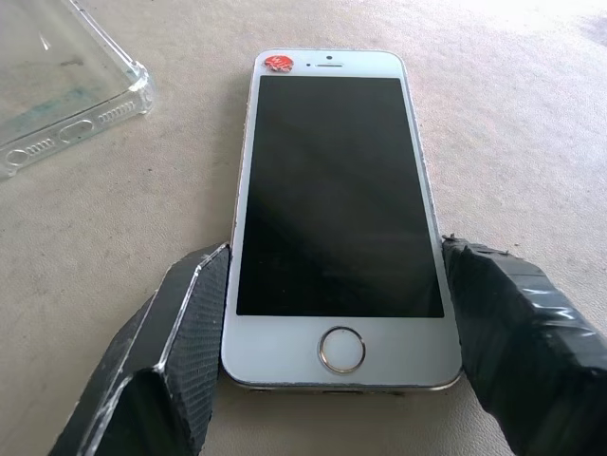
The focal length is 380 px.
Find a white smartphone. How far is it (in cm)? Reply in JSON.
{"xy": [340, 301], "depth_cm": 9.1}
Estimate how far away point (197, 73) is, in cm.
15.1
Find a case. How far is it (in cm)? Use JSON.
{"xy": [70, 83], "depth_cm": 13.8}
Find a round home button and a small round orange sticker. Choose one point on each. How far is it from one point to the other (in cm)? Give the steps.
Round home button: pixel (342, 349), depth ≈ 8.4 cm
Small round orange sticker: pixel (281, 64), depth ≈ 13.5 cm
Offset in the image plane ≈ 8.8 cm
Depth offset = 13.5 - 8.4 = 5.1 cm
Distance = sqrt(offset in the image plane^2 + depth offset^2) = sqrt(8.8^2 + 5.1^2) = 10.2 cm
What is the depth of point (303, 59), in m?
0.137
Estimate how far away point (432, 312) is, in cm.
8.9
